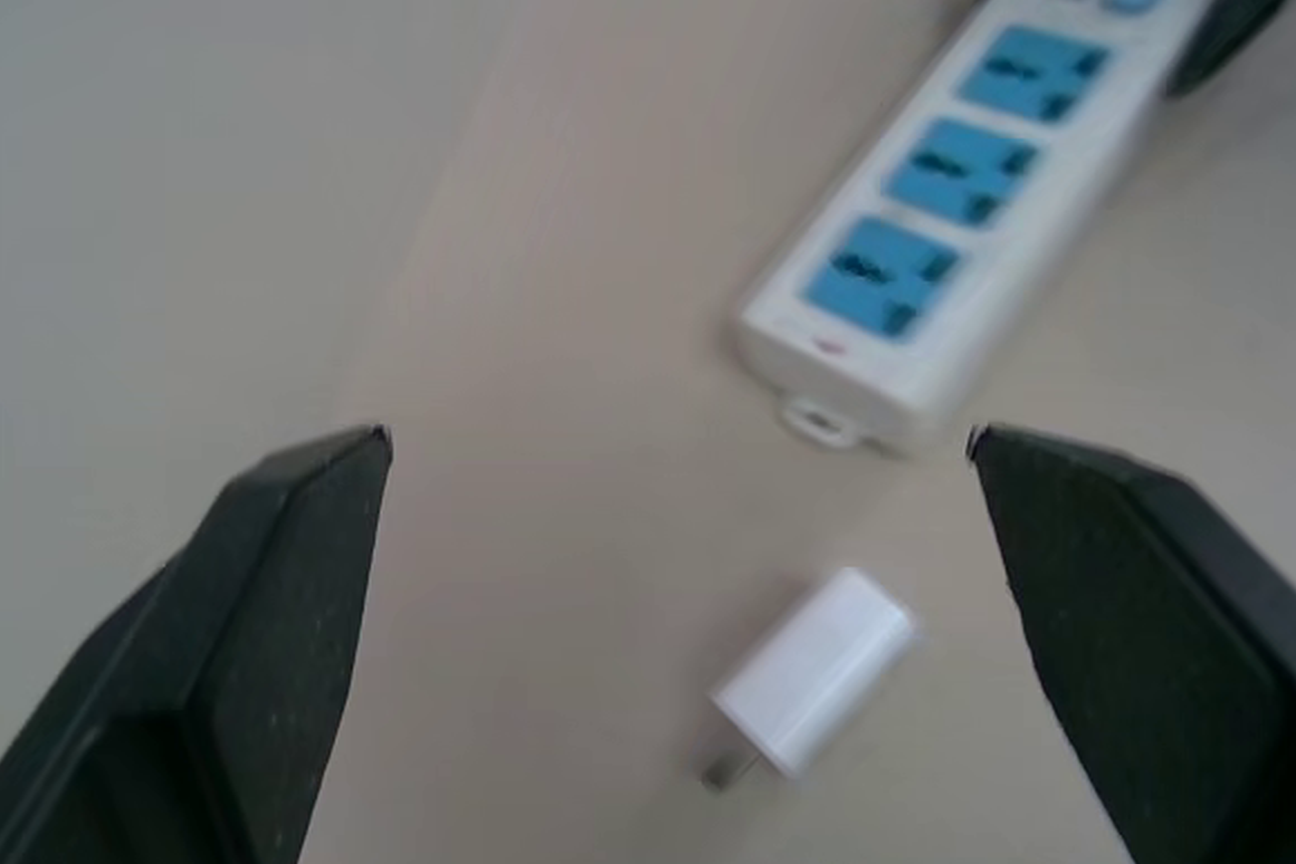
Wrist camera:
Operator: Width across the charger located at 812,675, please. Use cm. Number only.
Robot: 2.4
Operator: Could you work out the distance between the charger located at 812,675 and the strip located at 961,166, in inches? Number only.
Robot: 6.0
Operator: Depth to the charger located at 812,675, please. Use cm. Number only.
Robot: 19.3
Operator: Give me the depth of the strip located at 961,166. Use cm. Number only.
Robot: 25.3
